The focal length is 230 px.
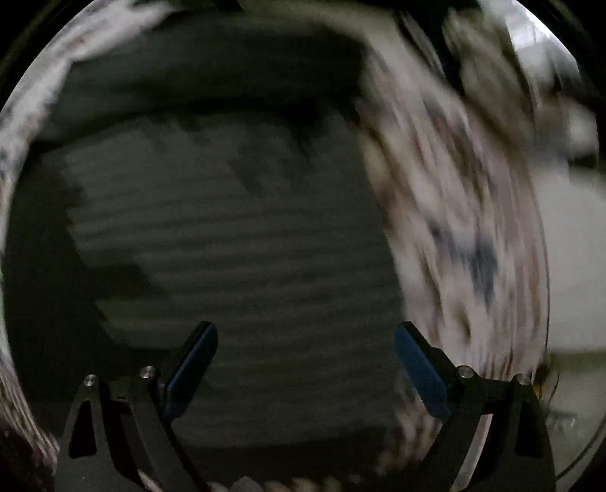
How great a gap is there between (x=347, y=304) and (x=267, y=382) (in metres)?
0.118

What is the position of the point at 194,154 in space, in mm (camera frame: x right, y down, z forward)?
(-127, -115, 224)

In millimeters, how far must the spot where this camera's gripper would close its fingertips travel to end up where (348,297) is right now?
119

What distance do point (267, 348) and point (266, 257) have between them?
0.092 meters

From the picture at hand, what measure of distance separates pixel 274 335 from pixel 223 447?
0.166m

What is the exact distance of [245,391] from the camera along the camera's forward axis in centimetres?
20.8

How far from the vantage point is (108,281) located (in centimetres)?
19.1

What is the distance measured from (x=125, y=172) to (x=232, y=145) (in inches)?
5.55

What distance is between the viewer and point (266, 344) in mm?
219

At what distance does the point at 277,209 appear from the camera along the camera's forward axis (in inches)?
9.31

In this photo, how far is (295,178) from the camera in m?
0.243

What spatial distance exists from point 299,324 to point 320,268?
61 millimetres

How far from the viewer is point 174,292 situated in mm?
207

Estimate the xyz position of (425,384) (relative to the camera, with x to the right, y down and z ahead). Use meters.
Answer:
(0.047, 0.051, 0.073)

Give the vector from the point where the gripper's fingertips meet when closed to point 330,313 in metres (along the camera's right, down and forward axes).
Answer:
(0.025, 0.024, 0.104)

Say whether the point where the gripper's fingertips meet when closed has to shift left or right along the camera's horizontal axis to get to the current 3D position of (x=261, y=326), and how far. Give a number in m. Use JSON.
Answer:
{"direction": "left", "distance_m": 0.044}

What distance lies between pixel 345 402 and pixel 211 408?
0.151 m

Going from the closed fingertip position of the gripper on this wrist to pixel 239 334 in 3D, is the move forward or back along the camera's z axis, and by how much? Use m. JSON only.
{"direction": "forward", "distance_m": 0.085}

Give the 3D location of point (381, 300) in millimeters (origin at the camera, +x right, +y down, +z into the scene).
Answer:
(83, 49, 246)

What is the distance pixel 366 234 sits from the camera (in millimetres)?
251

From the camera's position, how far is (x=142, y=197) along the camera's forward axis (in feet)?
0.687

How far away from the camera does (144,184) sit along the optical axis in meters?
0.211
